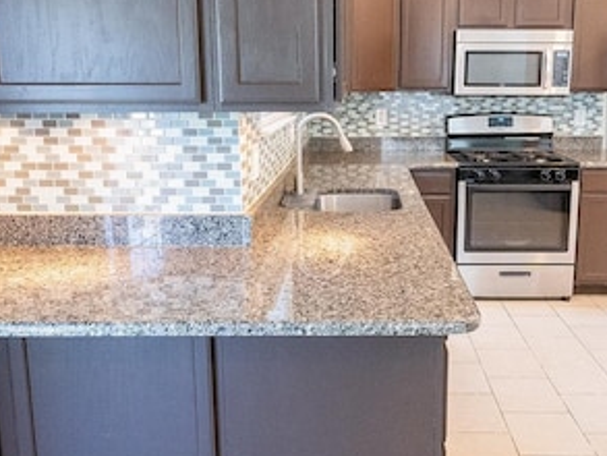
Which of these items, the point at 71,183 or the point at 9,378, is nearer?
the point at 9,378

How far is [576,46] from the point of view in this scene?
3.62 metres

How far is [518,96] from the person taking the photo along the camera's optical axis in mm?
3837

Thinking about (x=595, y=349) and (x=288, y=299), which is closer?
(x=288, y=299)

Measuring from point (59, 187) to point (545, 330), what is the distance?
272 centimetres

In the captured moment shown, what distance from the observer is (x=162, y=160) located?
1.87 m

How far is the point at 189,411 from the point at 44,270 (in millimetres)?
597

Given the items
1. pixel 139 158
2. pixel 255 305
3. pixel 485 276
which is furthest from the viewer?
pixel 485 276

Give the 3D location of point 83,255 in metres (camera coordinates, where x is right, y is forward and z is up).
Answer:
(-0.70, 1.83, -0.08)

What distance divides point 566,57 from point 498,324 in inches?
70.6

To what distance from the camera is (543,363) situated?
2939mm

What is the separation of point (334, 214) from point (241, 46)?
0.94 metres

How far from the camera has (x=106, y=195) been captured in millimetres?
1903

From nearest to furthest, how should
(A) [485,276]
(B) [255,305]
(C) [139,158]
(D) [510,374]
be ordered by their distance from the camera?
(B) [255,305]
(C) [139,158]
(D) [510,374]
(A) [485,276]

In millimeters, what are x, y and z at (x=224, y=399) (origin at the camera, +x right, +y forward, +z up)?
(-211, 1581, -450)

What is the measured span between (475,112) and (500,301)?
1329 millimetres

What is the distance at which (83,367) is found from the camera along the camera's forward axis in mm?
1572

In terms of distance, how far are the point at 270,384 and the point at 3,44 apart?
1.17m

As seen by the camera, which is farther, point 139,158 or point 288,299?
point 139,158

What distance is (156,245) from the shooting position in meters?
1.92

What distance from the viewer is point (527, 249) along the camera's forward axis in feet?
11.9

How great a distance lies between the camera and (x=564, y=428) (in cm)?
244

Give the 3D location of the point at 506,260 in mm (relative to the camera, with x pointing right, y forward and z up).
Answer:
(1308, 3657, -189)
